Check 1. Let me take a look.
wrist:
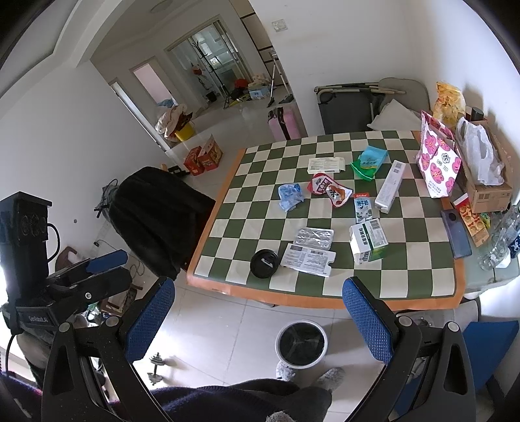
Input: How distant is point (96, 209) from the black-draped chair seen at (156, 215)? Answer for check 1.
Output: Around 1.17 m
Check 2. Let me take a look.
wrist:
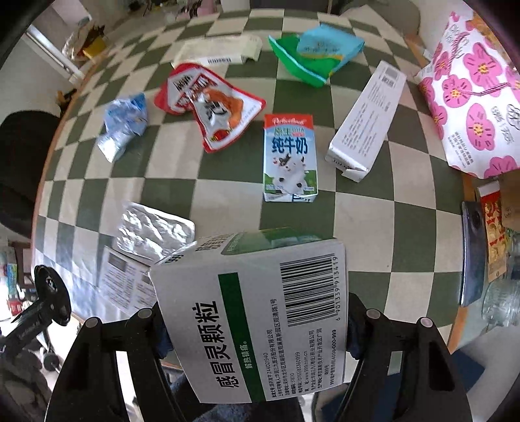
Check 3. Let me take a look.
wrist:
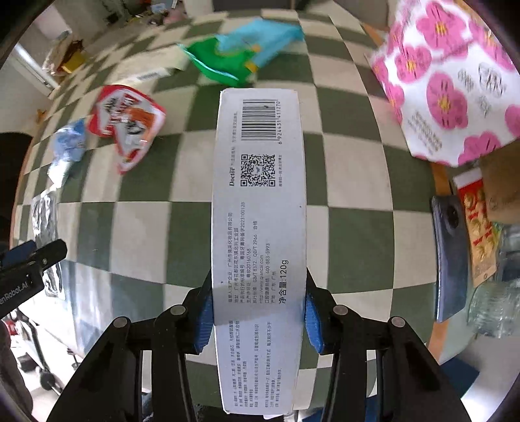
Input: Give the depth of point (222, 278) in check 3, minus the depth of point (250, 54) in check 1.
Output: -3.00 m
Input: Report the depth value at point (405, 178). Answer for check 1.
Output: Around 0.54 m
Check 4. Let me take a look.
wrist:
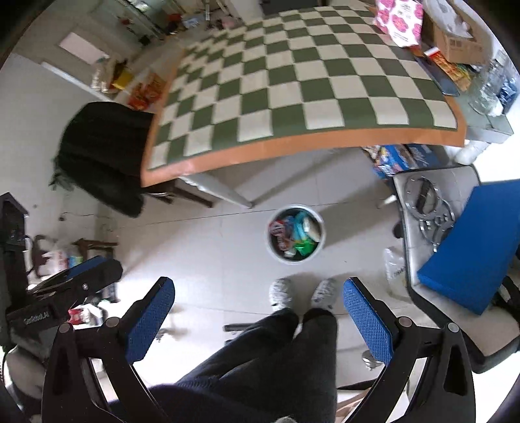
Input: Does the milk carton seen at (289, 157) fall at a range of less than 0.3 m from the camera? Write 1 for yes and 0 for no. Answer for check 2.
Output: 1
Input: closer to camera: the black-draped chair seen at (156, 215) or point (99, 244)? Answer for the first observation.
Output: The black-draped chair seen at (156, 215)
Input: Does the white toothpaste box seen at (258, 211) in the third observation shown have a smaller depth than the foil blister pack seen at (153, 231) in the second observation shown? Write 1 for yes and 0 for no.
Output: 1
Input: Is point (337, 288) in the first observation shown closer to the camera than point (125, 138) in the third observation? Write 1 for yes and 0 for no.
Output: 0
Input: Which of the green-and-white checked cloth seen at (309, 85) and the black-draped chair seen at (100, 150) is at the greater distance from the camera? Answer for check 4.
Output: The black-draped chair
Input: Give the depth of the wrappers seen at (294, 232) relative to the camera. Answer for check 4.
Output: Around 0.85 m
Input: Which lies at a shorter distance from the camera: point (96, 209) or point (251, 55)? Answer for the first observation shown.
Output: Point (96, 209)
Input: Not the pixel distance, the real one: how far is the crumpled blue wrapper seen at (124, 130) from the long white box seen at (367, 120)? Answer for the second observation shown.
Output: Around 0.31 m
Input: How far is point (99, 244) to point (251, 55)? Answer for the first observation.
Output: Around 4.32 m
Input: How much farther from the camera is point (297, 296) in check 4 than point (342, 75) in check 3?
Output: 0.81 m
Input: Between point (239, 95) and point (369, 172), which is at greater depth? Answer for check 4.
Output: Point (369, 172)
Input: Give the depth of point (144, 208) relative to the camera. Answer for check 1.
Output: Around 1.05 m
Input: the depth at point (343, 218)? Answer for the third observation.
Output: Around 0.17 m
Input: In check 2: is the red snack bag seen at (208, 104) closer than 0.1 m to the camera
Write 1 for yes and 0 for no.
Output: 0
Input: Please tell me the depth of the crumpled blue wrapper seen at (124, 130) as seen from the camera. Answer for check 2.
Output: Around 0.21 m
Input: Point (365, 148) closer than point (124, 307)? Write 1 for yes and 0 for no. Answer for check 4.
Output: 1
